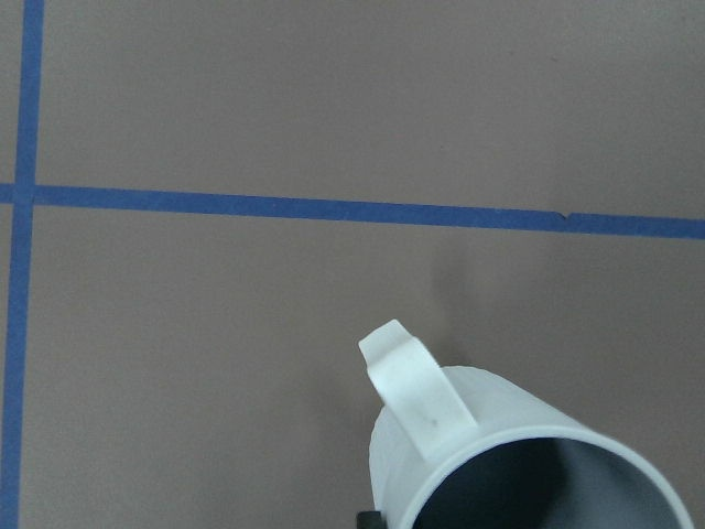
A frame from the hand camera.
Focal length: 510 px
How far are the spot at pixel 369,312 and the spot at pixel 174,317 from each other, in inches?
It's about 3.8 inches.
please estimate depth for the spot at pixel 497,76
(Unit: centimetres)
I'd estimate 25.2 centimetres.
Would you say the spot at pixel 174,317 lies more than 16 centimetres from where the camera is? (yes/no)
Yes.
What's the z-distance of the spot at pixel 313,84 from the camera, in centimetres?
Roughly 25.2 centimetres from the viewpoint.
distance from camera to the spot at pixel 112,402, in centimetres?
Roughly 25.3 centimetres from the viewpoint.
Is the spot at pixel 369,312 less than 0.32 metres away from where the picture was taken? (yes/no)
Yes.
